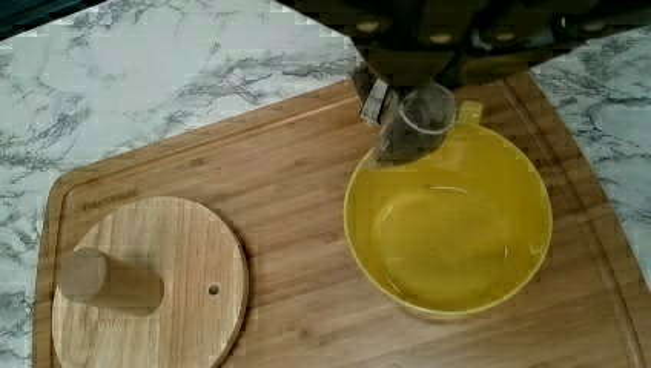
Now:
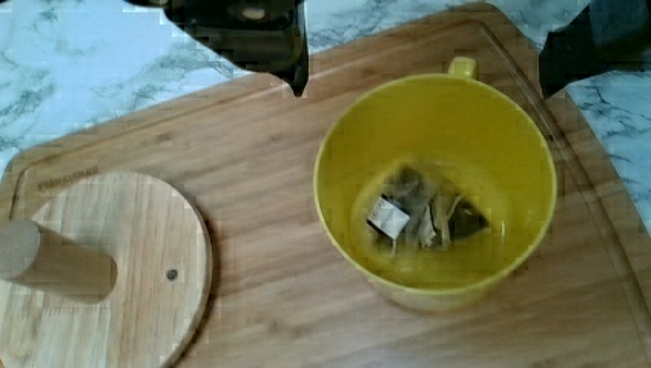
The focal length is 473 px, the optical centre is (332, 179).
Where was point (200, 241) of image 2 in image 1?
[237, 259]
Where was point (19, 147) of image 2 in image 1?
[59, 169]
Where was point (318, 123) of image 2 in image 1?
[338, 149]
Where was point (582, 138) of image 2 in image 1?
[576, 165]
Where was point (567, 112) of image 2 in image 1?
[563, 142]
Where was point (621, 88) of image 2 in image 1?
[612, 117]
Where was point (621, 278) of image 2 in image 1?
[608, 291]
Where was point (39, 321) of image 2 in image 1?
[95, 332]
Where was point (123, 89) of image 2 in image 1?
[155, 114]
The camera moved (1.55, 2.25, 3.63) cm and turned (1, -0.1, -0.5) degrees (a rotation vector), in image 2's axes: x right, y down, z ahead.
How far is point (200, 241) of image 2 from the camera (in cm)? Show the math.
Same point in image 1: (237, 259)
Lens distortion: small
Corrected for the turn = (237, 259) rotated by (-1, 0.1, 0.5) degrees = (237, 267)
Shift in x = 237 - 200 = 37 px
Pixels from centre = 237 - 332 = -95 px
Depth = (focal length * move right - pixels from centre * move ahead) / shift = (473 * 1.55 - (-95) * 3.63) / 37 = (733.15 - (-344.85)) / 37 = 1078 / 37 = 29.1 cm
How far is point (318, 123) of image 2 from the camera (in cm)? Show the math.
Same point in image 1: (338, 149)
Lens distortion: small
Corrected for the turn = (338, 149) rotated by (-1, 0.1, 0.5) degrees = (339, 157)
Shift in y = 157 - 123 = 34 px
Pixels from centre = 157 - 179 = -22 px
Depth = (focal length * move down - pixels from centre * move ahead) / shift = (473 * 2.25 - (-22) * 3.63) / 34 = (1064.25 - (-79.86)) / 34 = 1144.11 / 34 = 33.7 cm
